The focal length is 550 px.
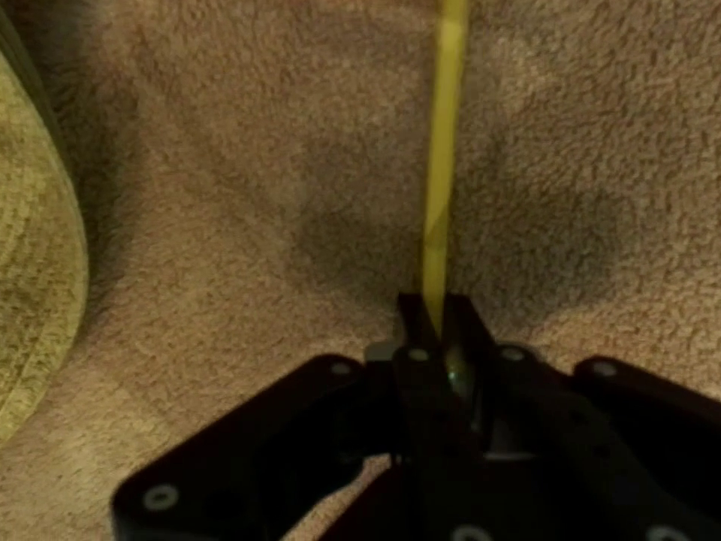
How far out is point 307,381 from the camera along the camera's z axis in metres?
0.114

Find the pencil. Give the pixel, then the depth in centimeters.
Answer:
(443, 143), 16.3 centimeters

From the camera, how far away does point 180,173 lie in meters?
0.167

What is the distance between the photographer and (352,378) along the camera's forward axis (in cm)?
11.6

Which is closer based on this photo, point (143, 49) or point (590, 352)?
point (143, 49)

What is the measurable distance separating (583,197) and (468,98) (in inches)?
1.81

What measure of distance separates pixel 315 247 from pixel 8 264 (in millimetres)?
89

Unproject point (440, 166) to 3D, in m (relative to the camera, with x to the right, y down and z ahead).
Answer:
(0.023, -0.031, 0.164)

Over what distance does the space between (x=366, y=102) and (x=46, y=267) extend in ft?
0.341

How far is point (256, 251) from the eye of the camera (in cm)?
17.2

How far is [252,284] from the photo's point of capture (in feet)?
0.571

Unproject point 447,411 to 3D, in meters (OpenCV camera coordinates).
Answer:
(0.015, 0.025, 0.099)

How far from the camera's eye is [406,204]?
0.558ft

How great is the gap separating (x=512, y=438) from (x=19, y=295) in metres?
0.136

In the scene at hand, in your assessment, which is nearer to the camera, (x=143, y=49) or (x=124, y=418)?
(x=143, y=49)

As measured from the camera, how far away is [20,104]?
0.127m

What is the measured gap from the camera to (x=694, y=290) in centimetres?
17.7
